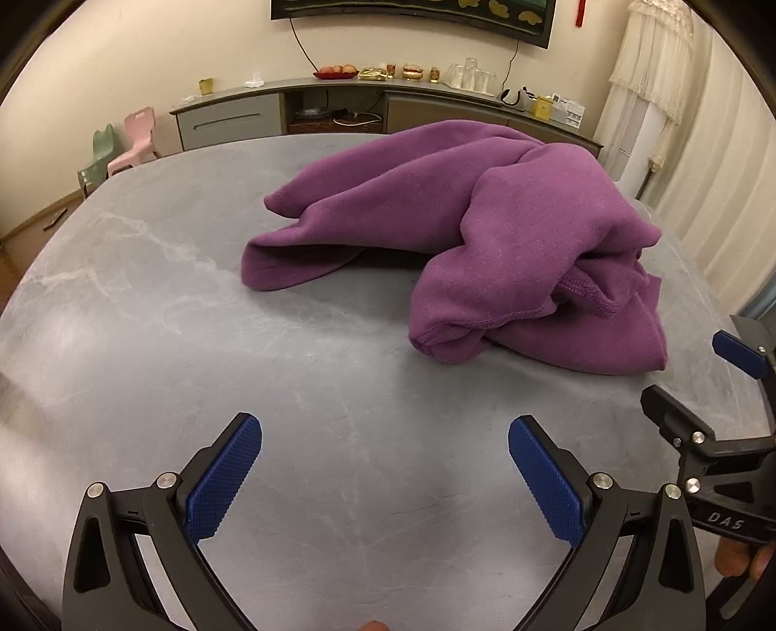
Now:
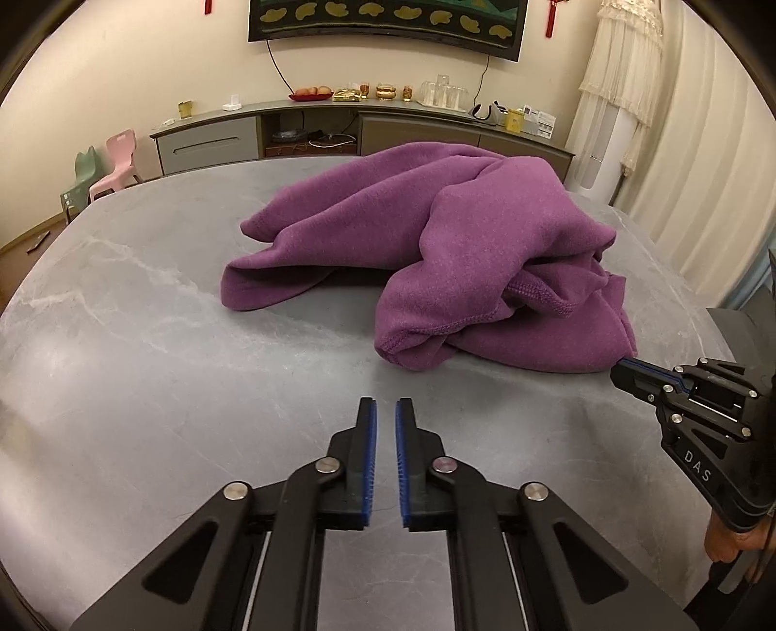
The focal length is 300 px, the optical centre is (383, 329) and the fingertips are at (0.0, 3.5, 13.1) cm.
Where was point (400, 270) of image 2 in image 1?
[438, 255]
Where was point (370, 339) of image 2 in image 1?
[401, 326]
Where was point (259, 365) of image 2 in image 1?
[279, 351]
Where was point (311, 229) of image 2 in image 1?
[341, 206]
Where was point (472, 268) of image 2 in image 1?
[523, 259]
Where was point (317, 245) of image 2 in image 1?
[347, 223]
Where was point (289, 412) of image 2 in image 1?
[311, 404]
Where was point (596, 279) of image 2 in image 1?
[640, 279]
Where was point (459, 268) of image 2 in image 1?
[509, 258]
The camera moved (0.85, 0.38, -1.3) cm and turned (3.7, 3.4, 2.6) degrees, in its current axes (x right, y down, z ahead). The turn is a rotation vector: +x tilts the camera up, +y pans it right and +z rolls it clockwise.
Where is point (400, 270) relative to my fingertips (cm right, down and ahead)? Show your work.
Same point in image 1: (438, 255)
Lens distortion: too large to triangulate
Depth by eye ≈ 17.2 cm
Right of the camera = (x − centre x) × depth / focal length = (400 − 383) × 17.2 / 300 = 1.0 cm
Down from the camera = (y − centre y) × depth / focal length = (270 − 329) × 17.2 / 300 = -3.4 cm
Offset = (right, down, depth) − fingertips = (1.0, -3.4, 17.2) − (0.0, 3.5, 13.1) = (1.0, -6.9, 4.1) cm
Between the fingers? no
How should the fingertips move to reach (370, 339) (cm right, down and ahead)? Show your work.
Same point in image 1: (401, 326)
Lens distortion: small
Without the rotation = (401, 326) rotated by (-3.7, -3.4, -2.6) degrees = (383, 345)
Shift in x = 383 − 370 = 13 px
Pixels from centre = 383 − 383 = 0 px
Depth = (focal length × move right − pixels from centre × move ahead) / shift = (300 × 0.85 − 0 × (-1.3)) / 13 = (255 − 0) / 13 = 255 / 13 = 19.6 cm
Right of the camera = (x − centre x) × depth / focal length = (370 − 383) × 19.6 / 300 = -0.8 cm
Down from the camera = (y − centre y) × depth / focal length = (339 − 329) × 19.6 / 300 = 0.7 cm
Offset = (right, down, depth) − fingertips = (-0.8, 0.7, 19.6) − (0.0, 3.5, 13.1) = (-0.8, -2.8, 6.5) cm
Between the fingers? no
